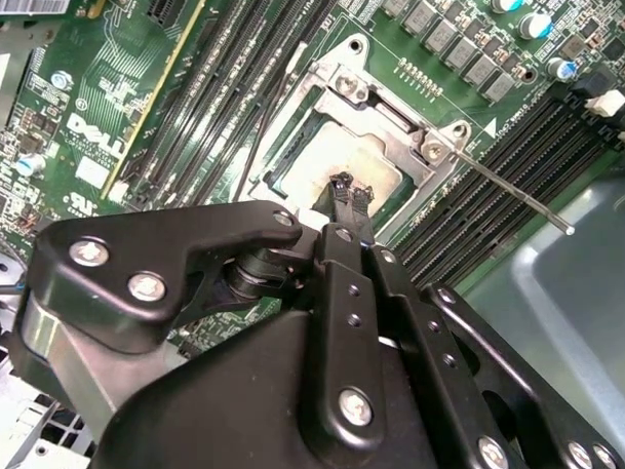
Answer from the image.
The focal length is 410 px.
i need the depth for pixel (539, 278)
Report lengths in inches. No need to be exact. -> approximately 7 in
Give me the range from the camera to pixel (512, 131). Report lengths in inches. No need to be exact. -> approximately 7 in
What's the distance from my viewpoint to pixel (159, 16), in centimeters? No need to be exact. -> approximately 15 cm
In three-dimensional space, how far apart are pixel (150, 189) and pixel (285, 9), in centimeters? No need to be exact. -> approximately 10 cm
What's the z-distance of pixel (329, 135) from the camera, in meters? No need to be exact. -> approximately 0.17 m
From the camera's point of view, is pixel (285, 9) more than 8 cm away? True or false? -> true
